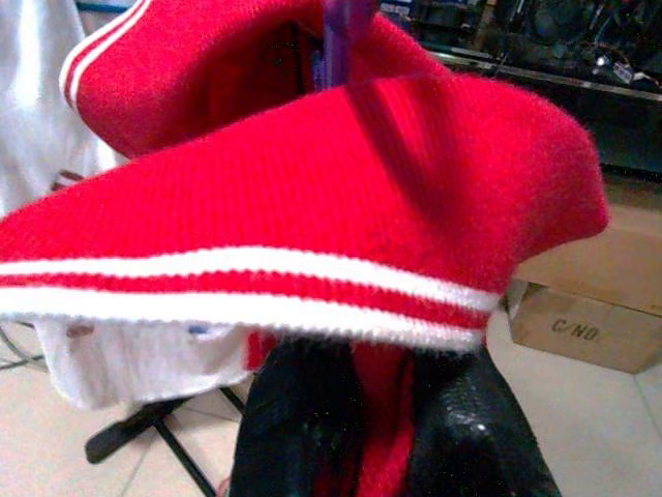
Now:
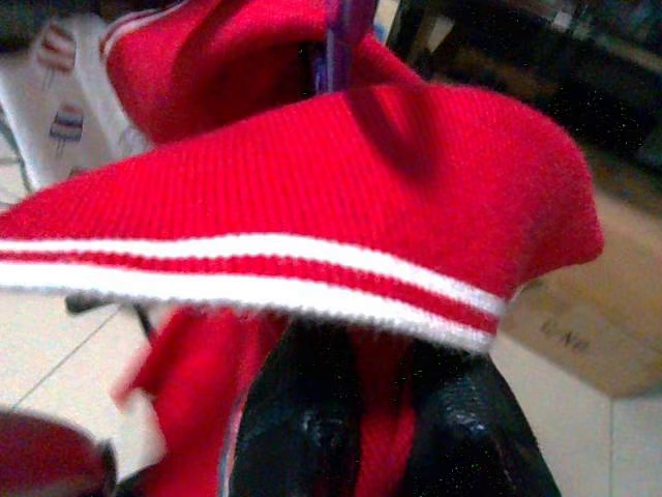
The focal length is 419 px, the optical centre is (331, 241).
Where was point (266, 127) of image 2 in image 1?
moved
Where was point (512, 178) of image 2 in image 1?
moved
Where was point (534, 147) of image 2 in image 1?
moved
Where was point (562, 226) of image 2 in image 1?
on the gripper
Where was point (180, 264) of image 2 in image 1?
moved
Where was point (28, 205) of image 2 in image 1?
on the gripper
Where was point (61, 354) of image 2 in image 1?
out of view
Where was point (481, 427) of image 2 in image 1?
on the gripper
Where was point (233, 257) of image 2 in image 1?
moved
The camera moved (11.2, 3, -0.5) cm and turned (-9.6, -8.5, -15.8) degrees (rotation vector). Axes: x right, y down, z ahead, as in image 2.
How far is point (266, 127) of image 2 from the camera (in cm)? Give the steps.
Same point in image 1: it moved, so can't triangulate
Estimated depth ≈ 6.3 cm
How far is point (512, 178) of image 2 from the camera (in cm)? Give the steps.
Same point in image 1: it moved, so can't triangulate
Estimated depth ≈ 6.5 cm
